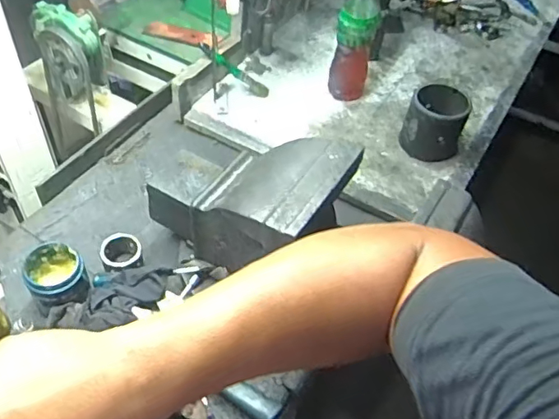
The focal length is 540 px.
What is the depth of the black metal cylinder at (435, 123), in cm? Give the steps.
Endpoints: (447, 84), (421, 161)
Physical size ≈ 16.1 cm
Size in pixels = sqrt((447 - 421)^2 + (161 - 84)^2) = 81 px
Depth = focal length * physical size / size in pixels = 540 * 16.1 / 81 = 107.3 cm
